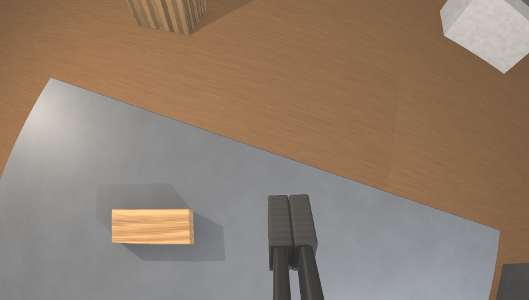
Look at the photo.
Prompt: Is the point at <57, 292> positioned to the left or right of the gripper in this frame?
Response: My answer: left.

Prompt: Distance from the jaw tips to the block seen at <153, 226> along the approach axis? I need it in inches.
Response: About 4.9 in, forward only.

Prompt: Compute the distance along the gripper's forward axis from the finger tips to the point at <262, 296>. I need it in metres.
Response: Something like 0.076 m.

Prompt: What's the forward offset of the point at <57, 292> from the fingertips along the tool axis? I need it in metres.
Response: 0.038 m from the fingertips.

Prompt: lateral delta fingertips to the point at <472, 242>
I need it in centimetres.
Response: 35.1 cm right or so.

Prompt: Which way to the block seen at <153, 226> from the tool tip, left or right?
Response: From what I can see, left.

